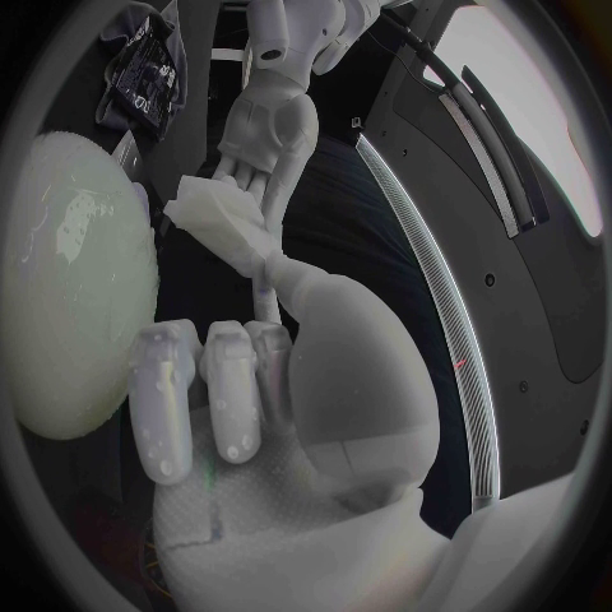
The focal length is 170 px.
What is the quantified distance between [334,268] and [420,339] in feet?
2.186

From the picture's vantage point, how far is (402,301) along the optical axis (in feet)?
3.342

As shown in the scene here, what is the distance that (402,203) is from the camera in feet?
4.794

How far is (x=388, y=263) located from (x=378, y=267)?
0.135 meters

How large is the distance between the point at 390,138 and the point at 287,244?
74.54 inches

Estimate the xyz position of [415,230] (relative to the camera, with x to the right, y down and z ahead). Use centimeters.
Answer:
(105.5, -56.8, 133.3)

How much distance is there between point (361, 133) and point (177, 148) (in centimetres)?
281.4

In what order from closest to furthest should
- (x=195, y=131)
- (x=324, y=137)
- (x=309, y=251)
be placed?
(x=195, y=131) → (x=309, y=251) → (x=324, y=137)

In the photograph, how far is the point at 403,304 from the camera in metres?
1.013

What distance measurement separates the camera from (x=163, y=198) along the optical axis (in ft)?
0.956

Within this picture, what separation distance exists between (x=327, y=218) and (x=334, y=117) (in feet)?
6.315

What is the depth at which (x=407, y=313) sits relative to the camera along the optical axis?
39.00 inches

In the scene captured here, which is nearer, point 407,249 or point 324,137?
point 407,249

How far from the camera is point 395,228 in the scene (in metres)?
1.418

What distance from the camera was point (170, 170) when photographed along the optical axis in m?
0.287

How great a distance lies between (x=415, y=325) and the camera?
0.970 meters

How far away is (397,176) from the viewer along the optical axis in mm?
1512

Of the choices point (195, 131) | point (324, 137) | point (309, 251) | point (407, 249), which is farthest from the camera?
point (324, 137)

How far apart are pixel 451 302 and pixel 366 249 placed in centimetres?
75.1

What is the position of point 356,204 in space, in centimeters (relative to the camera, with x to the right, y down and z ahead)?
(46.8, -69.6, 132.6)

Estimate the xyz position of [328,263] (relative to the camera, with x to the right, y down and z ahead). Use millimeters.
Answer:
(147, -189, 921)

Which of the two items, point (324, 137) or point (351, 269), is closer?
point (351, 269)

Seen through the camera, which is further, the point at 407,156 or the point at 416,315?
the point at 407,156
